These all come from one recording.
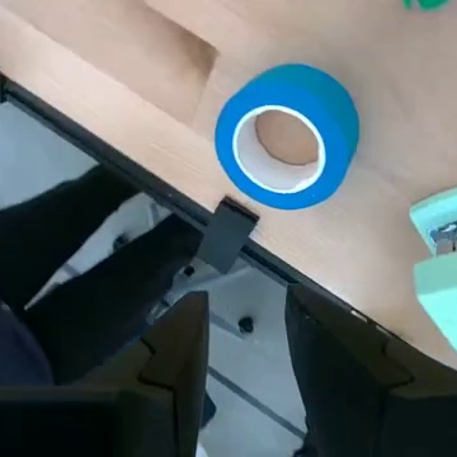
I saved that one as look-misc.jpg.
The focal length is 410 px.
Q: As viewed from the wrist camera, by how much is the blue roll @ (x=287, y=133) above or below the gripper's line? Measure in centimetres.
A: up by 2.9 cm
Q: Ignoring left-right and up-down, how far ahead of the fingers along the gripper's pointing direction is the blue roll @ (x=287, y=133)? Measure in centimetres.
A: about 11.5 cm
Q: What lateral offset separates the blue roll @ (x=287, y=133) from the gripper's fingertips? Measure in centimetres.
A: right by 3.0 cm
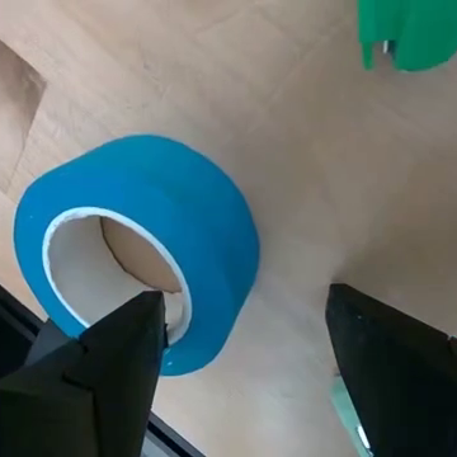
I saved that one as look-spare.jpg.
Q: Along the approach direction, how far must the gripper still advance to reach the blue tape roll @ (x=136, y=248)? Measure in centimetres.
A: about 1.8 cm
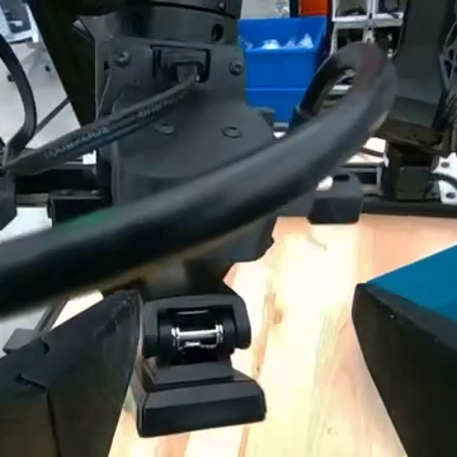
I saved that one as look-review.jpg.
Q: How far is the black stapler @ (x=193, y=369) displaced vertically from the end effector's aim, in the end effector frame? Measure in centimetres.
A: down by 2.2 cm
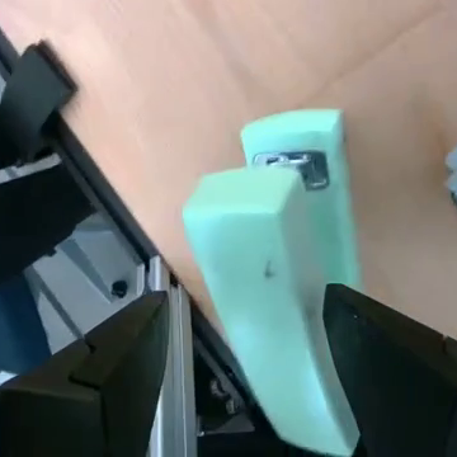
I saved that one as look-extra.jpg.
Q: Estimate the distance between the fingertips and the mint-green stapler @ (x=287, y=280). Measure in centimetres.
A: about 1.3 cm
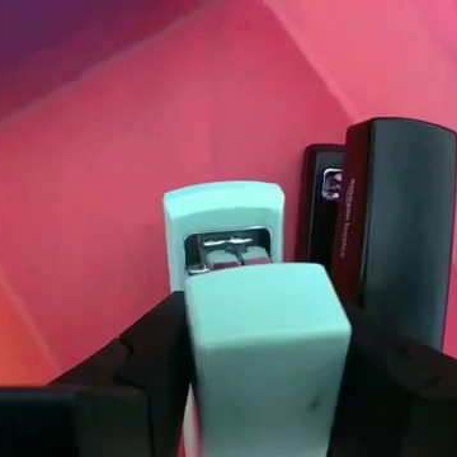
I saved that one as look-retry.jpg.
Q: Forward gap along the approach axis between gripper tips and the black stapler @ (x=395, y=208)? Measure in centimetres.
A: about 2.5 cm
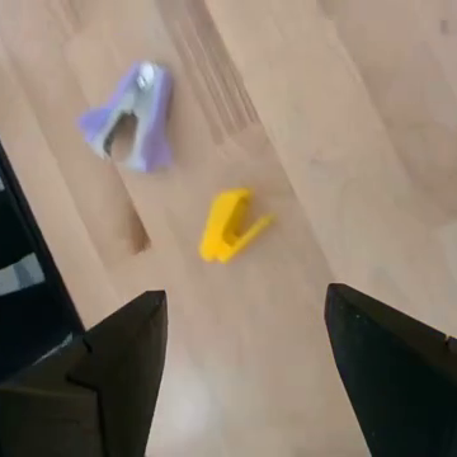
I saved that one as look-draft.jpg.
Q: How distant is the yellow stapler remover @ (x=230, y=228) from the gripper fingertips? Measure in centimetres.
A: about 9.5 cm
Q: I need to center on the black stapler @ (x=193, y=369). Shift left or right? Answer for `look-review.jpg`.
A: left
